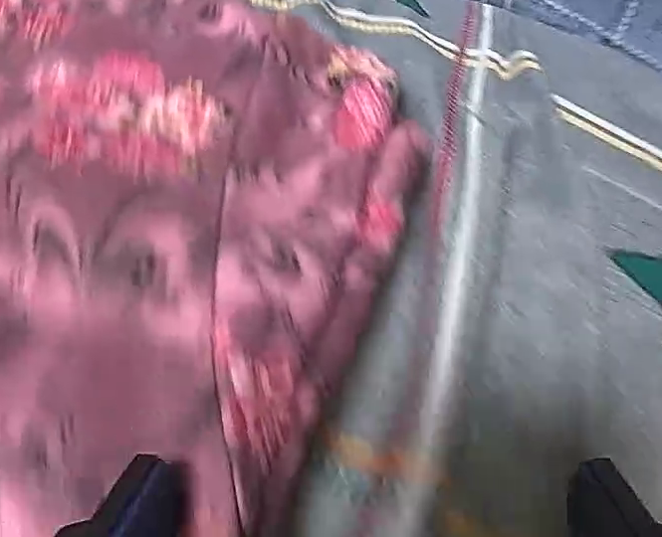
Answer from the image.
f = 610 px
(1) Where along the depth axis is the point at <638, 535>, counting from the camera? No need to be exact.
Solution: I'd say 8 centimetres.
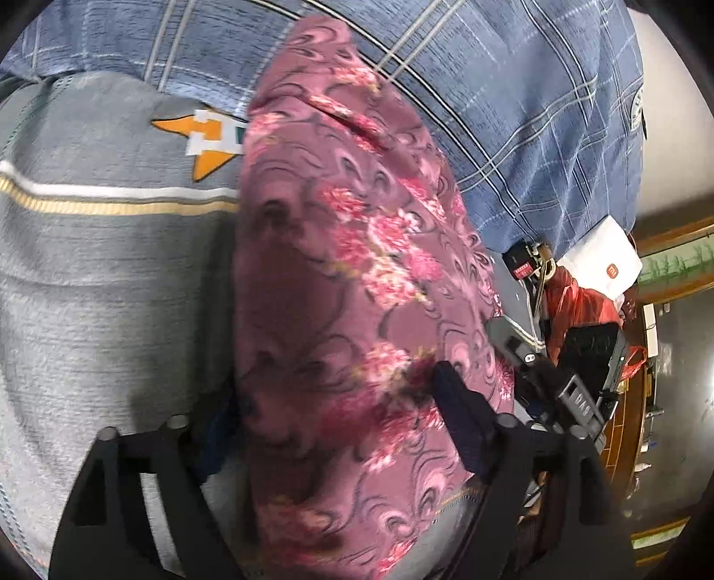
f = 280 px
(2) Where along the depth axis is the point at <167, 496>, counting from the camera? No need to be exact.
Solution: I'd say 4 centimetres.
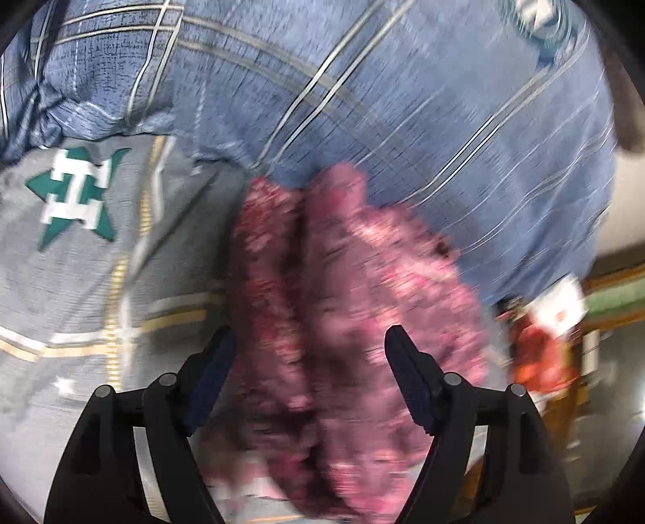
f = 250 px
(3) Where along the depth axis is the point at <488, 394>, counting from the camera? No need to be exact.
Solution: I'd say 6 centimetres.
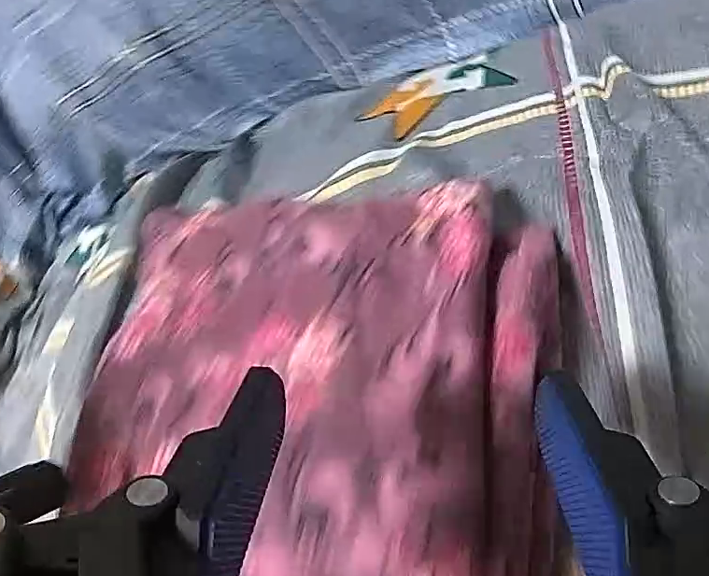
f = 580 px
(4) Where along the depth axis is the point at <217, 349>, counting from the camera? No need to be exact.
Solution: I'd say 21 centimetres.
